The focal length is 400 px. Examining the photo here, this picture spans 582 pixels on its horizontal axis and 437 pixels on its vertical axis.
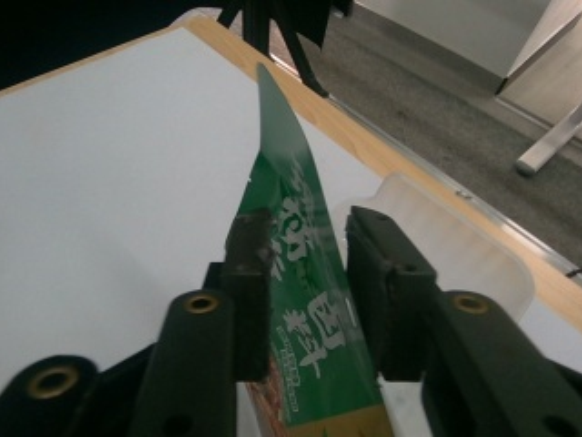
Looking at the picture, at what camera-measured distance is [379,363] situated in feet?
0.268

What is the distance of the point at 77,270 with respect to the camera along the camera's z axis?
33.2cm

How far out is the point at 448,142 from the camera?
1.391 m

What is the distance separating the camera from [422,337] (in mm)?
78

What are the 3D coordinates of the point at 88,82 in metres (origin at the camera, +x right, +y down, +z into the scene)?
(-0.246, -0.164, 0.467)

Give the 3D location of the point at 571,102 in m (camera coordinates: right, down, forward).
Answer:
(1.080, -0.445, 1.551)

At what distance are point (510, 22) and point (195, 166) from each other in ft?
4.729

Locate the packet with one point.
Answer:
(304,301)

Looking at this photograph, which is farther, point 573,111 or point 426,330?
point 573,111

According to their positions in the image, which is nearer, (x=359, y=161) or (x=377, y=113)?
(x=359, y=161)

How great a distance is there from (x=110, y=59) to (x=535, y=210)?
4.154ft

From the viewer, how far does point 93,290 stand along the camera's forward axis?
1.062ft

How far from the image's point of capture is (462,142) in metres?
1.396

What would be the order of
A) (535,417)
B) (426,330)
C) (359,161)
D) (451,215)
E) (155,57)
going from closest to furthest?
(535,417) → (426,330) → (451,215) → (359,161) → (155,57)

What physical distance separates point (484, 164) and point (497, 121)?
0.809ft

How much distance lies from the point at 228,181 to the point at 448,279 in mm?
224

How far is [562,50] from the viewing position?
5.773 ft

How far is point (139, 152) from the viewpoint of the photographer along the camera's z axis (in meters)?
0.413
